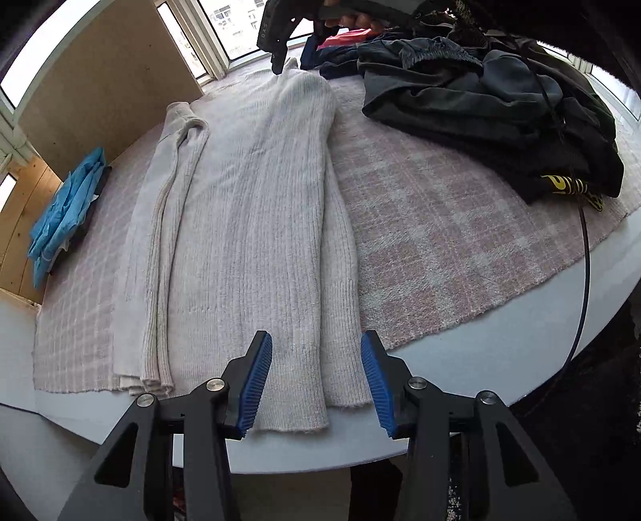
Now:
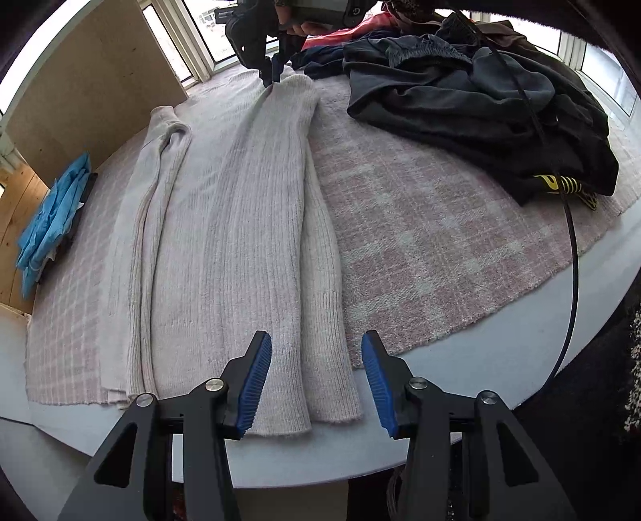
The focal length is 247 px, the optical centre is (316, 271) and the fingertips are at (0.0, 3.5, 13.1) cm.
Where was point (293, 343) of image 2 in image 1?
[313, 342]
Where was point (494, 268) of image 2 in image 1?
[502, 263]
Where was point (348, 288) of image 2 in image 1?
[364, 277]
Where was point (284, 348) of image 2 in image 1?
[304, 346]
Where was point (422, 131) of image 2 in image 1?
[434, 131]
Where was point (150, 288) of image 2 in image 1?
[168, 275]
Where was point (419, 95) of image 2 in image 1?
[431, 97]
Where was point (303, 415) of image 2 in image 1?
[321, 411]
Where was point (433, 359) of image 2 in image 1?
[443, 347]
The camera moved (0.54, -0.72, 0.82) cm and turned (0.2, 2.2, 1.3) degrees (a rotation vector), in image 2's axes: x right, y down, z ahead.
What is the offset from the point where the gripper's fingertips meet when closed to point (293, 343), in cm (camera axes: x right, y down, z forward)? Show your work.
In image 1: (313, 342)
Lens distortion: too large to triangulate
Depth by eye ~ 14.6 cm
Right of the camera = (x - centre x) * depth / focal length = (293 - 316) * 14.6 / 247 = -1.4 cm
Down from the camera = (y - centre y) * depth / focal length = (343 - 271) * 14.6 / 247 = 4.3 cm
From the fingertips = (right, down, depth) - fingertips = (-1.4, 4.3, 14.6) - (0.0, 3.5, 13.1) = (-1.4, 0.8, 1.5) cm
Is that point where the fingertips would close? maybe
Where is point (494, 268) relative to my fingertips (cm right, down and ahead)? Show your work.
In image 1: (502, 263)
Lens distortion: too large to triangulate
Depth by eye ~ 15.3 cm
Right of the camera ~ 13.6 cm
Down from the camera ~ -0.2 cm
From the fingertips = (right, down, depth) - fingertips = (13.6, -0.2, 15.3) - (0.0, 3.5, 13.1) = (13.6, -3.7, 2.2) cm
Is that point where the fingertips would close? no
